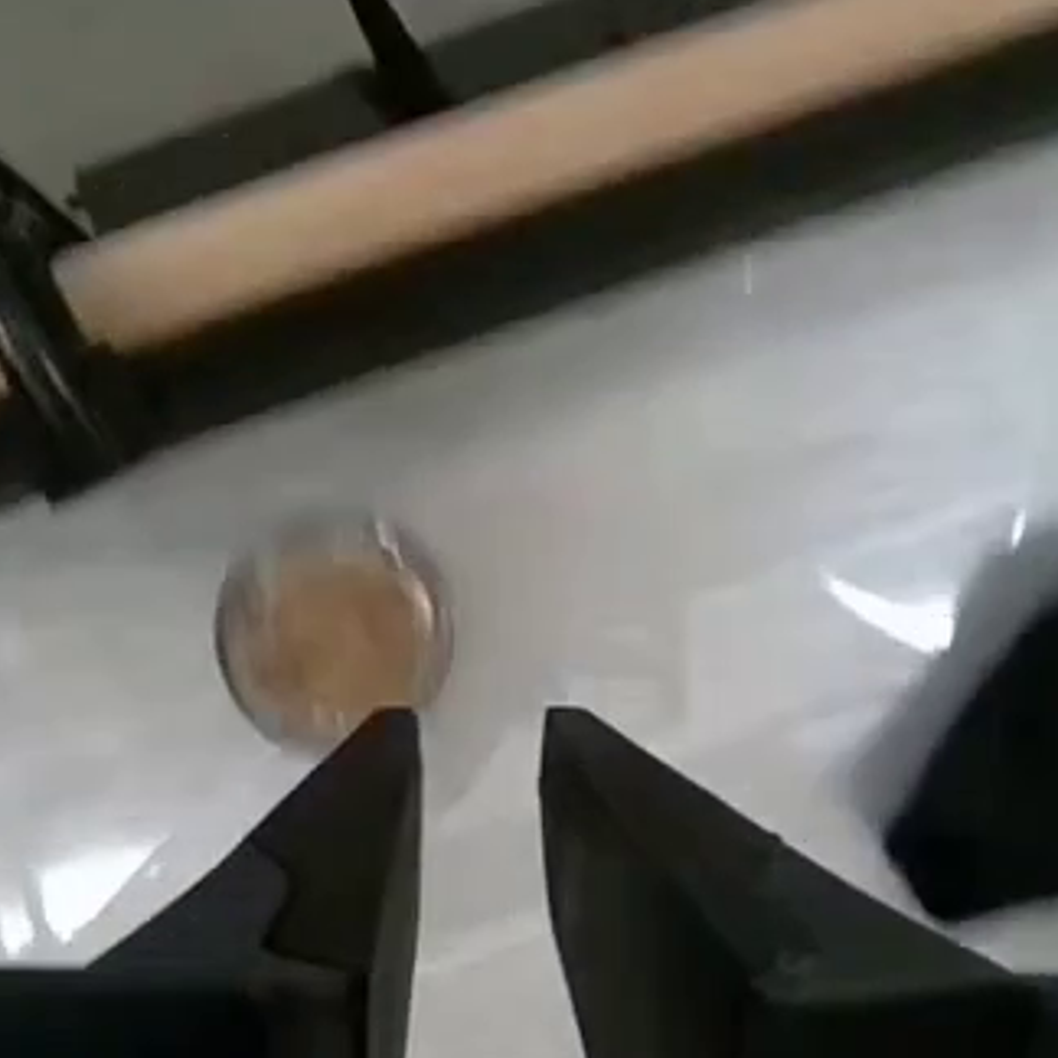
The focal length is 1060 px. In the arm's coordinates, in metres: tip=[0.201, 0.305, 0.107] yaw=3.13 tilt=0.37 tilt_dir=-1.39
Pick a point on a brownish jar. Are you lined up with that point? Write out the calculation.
Brownish jar: at (331, 628)
Spot straight below the gripper: (483, 673)
Error right in the picture ~ -0.025 m
Error up in the picture ~ 0.012 m
Picture right, in the arm's axes = (cos(yaw), sin(yaw)) = (cos(3.13), sin(3.13)) = (-1.000, 0.012)
Picture up, in the arm's axes = (-sin(yaw), cos(yaw)) = (-0.012, -1.000)
Move = error right * picture right + error up * picture up = -0.025 * (-1.000, 0.012) + 0.012 * (-0.012, -1.000) = (0.025, -0.012) m
Target = tip + move = (0.201, 0.305) + (0.025, -0.012) = (0.226, 0.293) m
Distance to move = sqrt(0.025**2 + (-0.012)**2) = 0.028 m
Lined up (within 0.02 m)? 0.028 >= 0.02, so no
